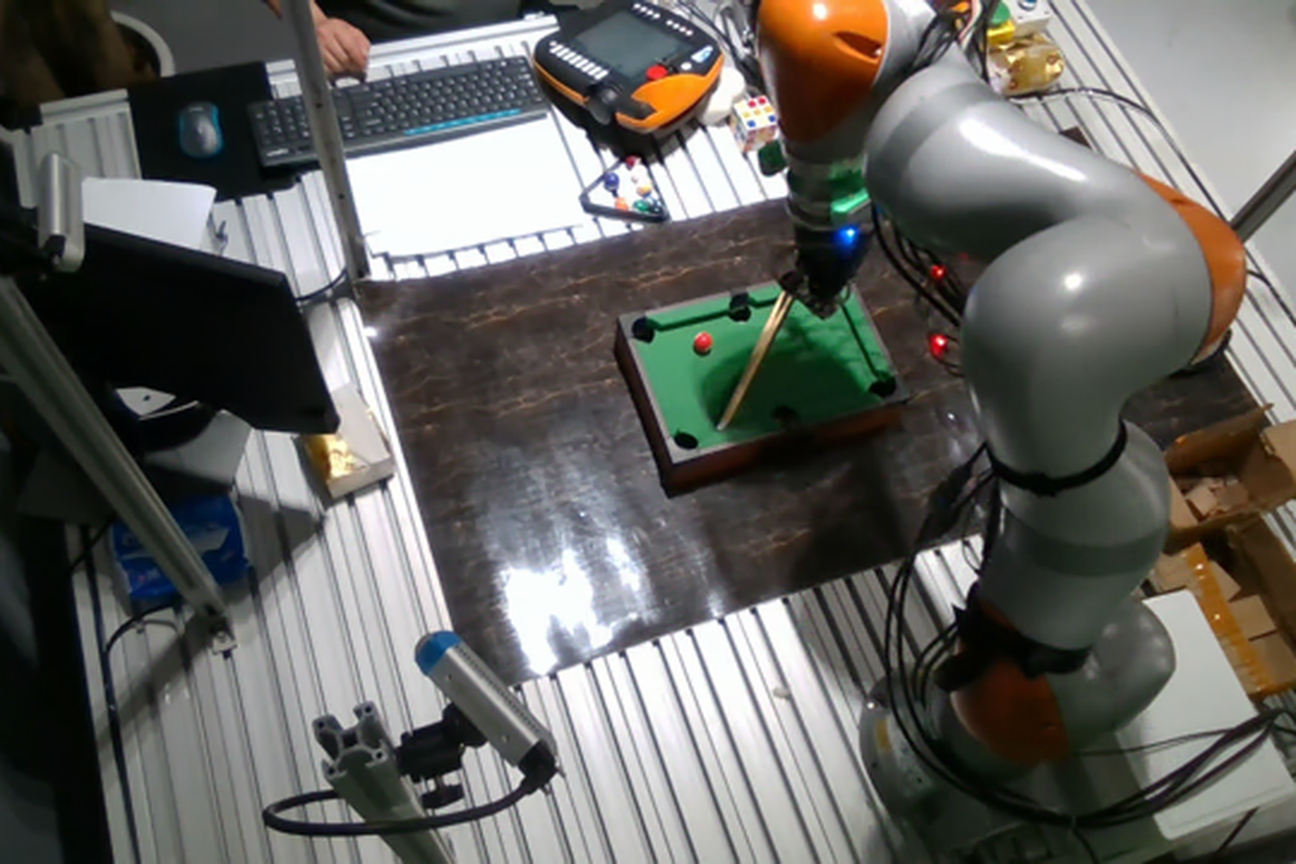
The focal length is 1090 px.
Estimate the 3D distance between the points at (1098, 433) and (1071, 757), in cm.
33.3
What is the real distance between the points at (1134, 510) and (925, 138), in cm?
33.7
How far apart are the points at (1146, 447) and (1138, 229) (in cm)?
17.7
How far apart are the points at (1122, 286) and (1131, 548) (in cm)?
23.2
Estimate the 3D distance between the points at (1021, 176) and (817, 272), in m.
0.42
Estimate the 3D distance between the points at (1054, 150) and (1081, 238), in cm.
10.9
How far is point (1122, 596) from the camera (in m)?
0.89
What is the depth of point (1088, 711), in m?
0.94
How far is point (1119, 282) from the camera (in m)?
0.75
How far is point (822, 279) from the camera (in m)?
1.27
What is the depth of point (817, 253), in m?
1.22
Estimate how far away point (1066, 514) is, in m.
0.85
